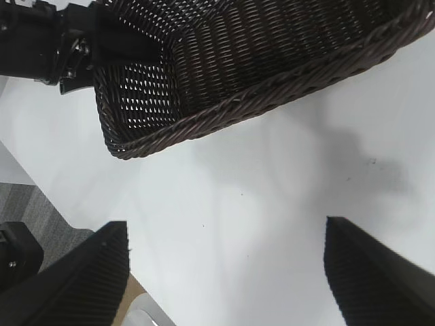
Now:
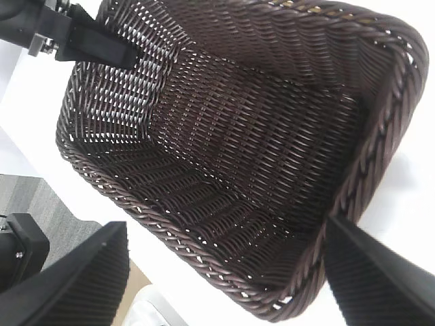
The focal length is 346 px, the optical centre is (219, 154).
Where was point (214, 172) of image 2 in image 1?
moved
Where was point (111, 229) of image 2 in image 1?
on the gripper
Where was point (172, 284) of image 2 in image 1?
[167, 291]
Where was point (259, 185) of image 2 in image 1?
moved
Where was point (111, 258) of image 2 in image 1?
on the gripper
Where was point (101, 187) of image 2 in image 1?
moved
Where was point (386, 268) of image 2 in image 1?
on the gripper
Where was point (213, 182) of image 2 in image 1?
moved
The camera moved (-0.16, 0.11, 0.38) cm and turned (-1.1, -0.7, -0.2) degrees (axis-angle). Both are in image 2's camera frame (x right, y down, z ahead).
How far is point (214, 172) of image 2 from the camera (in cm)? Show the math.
In image 1: it moved, so can't triangulate
Depth by eye ≈ 34.7 cm
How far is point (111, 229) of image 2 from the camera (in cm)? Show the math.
In image 1: it moves with the camera, so can't triangulate
Depth by eye ≈ 11.0 cm
